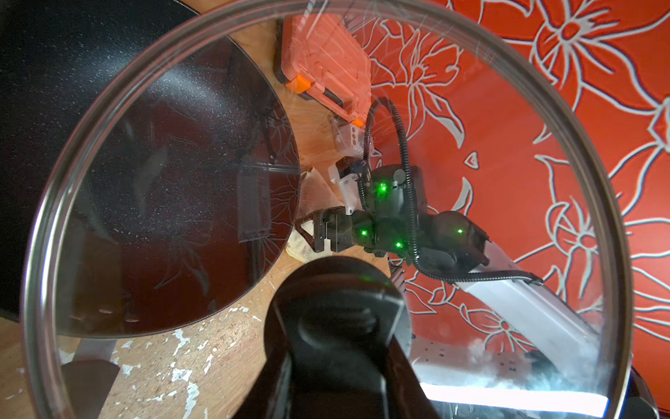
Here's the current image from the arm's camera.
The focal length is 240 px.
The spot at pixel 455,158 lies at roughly 63.3 cm from the camera.
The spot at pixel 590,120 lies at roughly 46.2 cm from the camera.
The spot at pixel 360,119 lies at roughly 57.4 cm from the camera.
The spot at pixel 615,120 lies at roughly 44.3 cm from the camera.
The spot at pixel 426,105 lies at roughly 64.6 cm from the camera.
